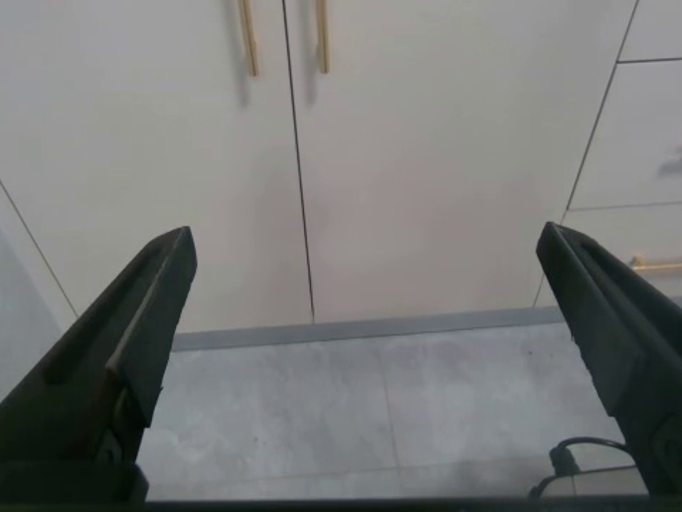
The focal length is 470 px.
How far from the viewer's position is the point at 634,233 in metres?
0.796

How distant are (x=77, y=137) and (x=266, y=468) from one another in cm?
58.2

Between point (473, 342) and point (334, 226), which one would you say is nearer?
point (334, 226)

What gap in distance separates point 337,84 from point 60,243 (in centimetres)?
46.3

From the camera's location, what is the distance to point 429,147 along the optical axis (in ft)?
2.106

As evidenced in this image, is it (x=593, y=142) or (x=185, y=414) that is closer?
(x=593, y=142)

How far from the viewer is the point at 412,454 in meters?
0.784

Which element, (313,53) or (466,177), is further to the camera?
(466,177)

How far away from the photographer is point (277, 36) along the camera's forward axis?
52.7cm

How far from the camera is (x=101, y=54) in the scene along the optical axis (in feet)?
1.690

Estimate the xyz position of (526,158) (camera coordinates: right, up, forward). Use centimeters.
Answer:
(26.6, 14.0, 66.8)

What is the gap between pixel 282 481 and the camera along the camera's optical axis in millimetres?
752

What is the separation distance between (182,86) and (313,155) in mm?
185

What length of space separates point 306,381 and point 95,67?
627 millimetres

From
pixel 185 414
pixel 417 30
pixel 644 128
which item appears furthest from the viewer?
pixel 185 414

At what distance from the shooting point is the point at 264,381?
89.2 centimetres

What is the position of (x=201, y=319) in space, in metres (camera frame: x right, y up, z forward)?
(-0.249, -0.112, 0.810)

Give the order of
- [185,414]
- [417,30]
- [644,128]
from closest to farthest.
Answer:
[417,30]
[644,128]
[185,414]

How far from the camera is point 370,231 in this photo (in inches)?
28.65

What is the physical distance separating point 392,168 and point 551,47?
245 millimetres

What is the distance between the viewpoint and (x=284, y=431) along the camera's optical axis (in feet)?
2.683

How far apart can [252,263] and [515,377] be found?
54.8 cm

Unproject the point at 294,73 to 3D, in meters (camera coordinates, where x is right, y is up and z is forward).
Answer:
(-0.057, 0.220, 0.557)
